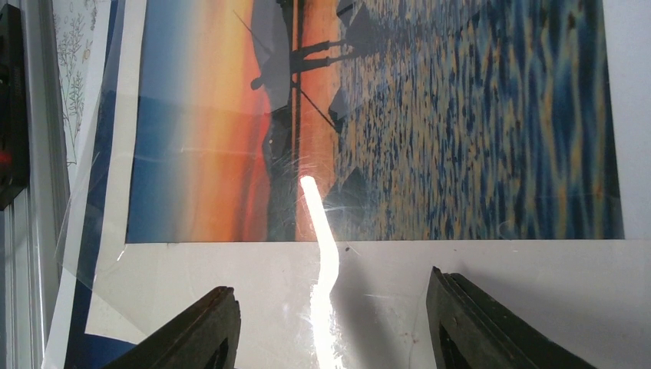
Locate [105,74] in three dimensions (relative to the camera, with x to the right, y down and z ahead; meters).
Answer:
(-0.152, -0.077, 0.224)

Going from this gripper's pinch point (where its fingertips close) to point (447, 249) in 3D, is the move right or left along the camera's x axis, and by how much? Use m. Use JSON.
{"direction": "right", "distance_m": 0.035}

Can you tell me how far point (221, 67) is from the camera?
0.162 metres

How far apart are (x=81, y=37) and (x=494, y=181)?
12.07 inches

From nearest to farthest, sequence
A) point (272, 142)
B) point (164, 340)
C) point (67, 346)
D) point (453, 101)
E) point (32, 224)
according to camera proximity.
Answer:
point (164, 340) → point (453, 101) → point (272, 142) → point (67, 346) → point (32, 224)

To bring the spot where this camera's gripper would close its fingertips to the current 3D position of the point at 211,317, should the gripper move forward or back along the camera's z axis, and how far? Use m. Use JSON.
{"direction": "back", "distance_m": 0.017}

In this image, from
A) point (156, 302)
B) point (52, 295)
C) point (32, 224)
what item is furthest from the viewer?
point (32, 224)

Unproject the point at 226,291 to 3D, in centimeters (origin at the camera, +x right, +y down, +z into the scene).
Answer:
(-2.8, 2.9, 9.1)

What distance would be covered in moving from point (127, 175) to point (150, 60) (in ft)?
0.231

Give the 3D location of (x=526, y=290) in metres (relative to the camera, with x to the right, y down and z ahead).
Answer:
(0.054, 0.028, 0.088)

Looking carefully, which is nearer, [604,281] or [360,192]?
[604,281]

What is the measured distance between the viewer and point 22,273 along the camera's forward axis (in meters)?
0.245

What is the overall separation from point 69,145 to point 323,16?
0.720 ft

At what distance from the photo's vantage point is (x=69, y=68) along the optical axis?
25.7cm

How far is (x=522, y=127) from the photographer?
0.304 ft

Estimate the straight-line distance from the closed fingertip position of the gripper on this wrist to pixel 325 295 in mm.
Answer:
24

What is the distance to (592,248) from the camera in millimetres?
82

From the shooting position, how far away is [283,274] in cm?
12.9

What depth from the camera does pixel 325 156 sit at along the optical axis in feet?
0.412

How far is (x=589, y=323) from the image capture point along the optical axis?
0.080 m

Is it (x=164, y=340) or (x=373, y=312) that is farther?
(x=373, y=312)

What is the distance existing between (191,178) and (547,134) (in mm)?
148

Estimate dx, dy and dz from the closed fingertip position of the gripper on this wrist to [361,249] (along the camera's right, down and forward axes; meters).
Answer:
(0.010, -0.013, 0.018)

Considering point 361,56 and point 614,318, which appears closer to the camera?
point 614,318

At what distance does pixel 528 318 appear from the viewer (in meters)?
0.087

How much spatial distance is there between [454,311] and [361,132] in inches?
2.60
